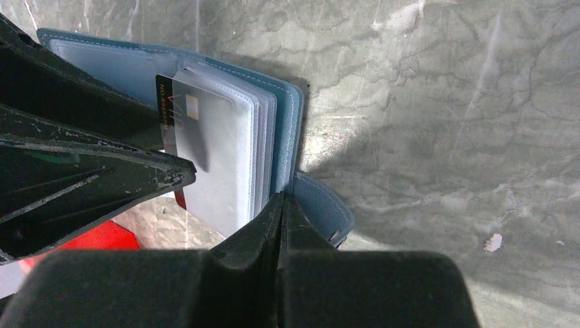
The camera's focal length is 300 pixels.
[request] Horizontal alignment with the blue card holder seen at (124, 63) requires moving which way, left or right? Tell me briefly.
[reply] Measured against the claw, the blue card holder seen at (124, 63) lies left.
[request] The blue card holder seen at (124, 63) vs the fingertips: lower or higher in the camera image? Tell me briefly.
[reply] The blue card holder seen at (124, 63) is higher in the camera image.
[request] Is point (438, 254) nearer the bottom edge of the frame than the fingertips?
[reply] Yes.
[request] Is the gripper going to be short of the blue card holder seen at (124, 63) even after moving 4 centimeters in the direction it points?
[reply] yes
